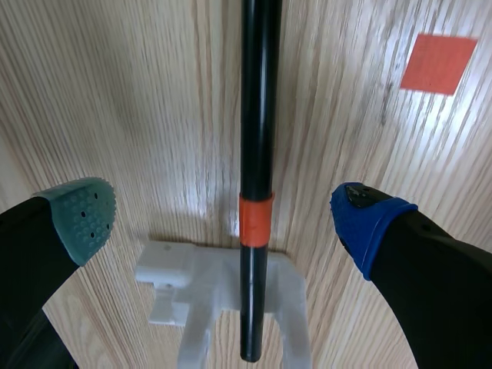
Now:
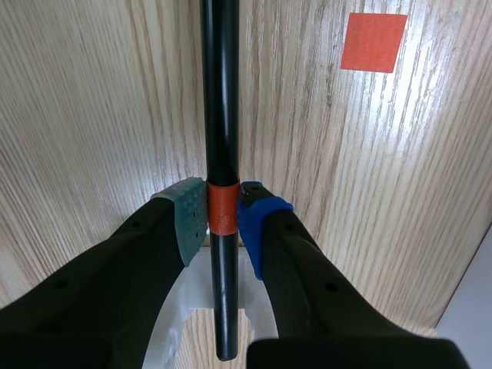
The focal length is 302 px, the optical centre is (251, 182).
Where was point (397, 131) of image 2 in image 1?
[448, 152]
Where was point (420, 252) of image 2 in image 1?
hidden
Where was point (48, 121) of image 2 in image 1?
[101, 121]
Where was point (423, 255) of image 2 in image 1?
hidden
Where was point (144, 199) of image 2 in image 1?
[185, 201]
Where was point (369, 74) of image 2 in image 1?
[428, 95]
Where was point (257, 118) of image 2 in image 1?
[308, 131]
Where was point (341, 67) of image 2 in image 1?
[401, 87]
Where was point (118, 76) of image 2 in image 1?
[174, 82]
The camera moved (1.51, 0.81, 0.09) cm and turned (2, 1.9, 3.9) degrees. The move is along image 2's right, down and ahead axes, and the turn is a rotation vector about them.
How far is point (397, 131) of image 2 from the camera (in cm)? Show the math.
Match in image 1: (448, 152)
Lens distortion: small
Without the rotation = (448, 152) rotated by (-2, -1.9, -3.9) degrees = (431, 150)
Parallax in x = 431 − 397 = 34 px
Pixels from centre = 431 − 251 = 180 px
Depth = (focal length × move right − pixels from centre × move ahead) / parallax = (302 × 1.51 − 180 × 0.09) / 34 = (456.02 − 16.2) / 34 = 439.82 / 34 = 12.9 cm
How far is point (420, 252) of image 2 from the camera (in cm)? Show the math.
Match in image 1: hidden, so can't triangulate
Depth ≈ 16.0 cm
